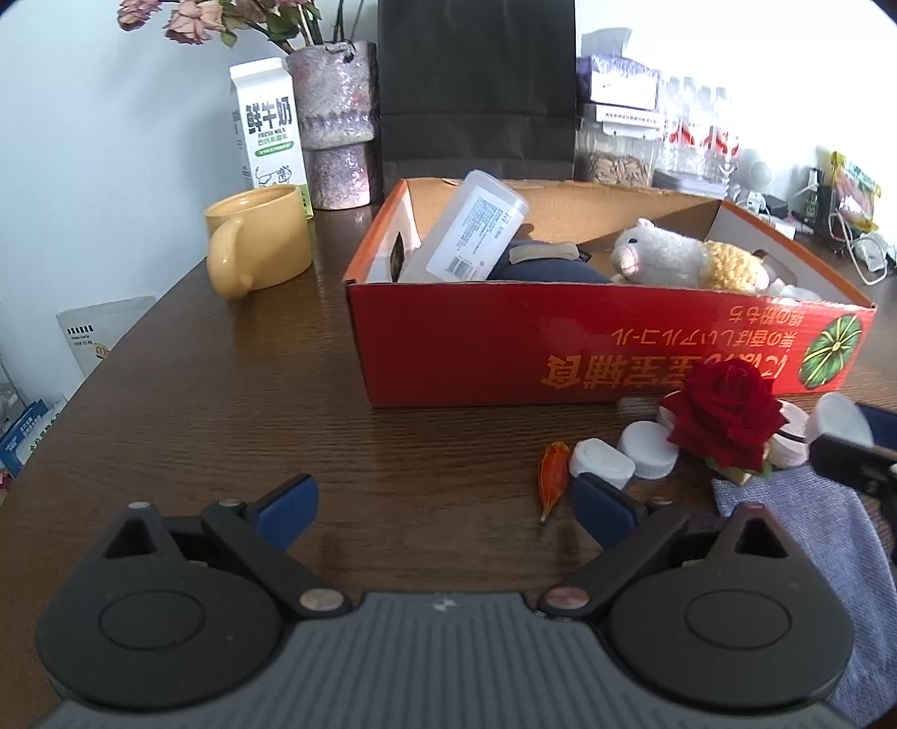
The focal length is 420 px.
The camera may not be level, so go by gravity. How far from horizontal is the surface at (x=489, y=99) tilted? roughly 87°
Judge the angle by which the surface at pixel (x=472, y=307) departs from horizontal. roughly 87°
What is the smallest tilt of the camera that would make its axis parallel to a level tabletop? roughly 37°
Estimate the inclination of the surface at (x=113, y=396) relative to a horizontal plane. roughly 0°
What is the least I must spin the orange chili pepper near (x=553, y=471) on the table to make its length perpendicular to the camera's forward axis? roughly 77°
